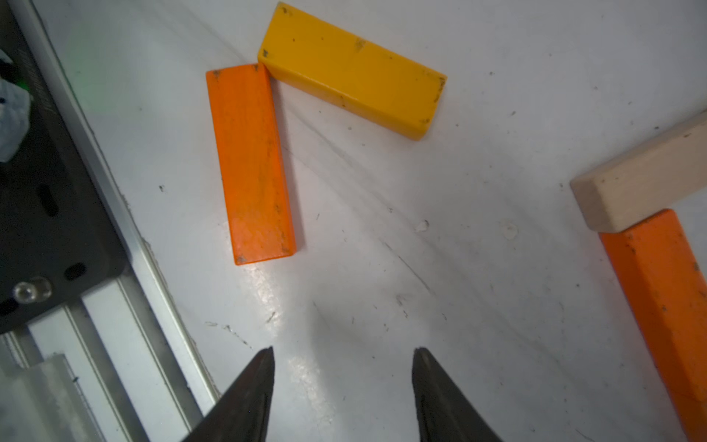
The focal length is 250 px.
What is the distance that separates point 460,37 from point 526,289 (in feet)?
0.428

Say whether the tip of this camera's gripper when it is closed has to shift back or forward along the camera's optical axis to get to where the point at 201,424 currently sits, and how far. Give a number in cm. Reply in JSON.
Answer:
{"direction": "back", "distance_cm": 3.3}

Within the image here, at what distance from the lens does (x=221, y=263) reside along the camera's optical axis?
0.127 m

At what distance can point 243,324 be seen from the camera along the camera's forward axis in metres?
0.127

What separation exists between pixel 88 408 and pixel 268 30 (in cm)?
19.6

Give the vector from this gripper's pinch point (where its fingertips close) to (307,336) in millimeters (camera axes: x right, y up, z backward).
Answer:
(-19, -5, -32)

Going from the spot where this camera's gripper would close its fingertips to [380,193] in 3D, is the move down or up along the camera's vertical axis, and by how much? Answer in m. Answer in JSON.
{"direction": "up", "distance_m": 0.063}

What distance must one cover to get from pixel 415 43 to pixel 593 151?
0.111 m

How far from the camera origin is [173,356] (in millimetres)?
129

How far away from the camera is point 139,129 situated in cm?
12.7

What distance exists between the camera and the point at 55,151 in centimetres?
11.7

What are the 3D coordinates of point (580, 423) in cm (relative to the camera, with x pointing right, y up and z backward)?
(12.7, -10.1, -13.2)

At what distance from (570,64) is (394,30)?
0.320 feet

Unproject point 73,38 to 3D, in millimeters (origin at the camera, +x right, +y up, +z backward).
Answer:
(-138, 87, -126)

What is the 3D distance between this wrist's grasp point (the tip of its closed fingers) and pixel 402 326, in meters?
0.045

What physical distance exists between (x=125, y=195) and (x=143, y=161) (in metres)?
0.019

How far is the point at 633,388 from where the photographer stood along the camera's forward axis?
5.27 inches

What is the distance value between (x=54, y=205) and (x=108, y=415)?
0.330 ft

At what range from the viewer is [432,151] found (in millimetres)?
131

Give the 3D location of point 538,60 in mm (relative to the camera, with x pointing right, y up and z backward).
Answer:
(106, 80, -134)

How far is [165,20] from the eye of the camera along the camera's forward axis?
0.417ft

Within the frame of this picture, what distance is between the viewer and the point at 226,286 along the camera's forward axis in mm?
127
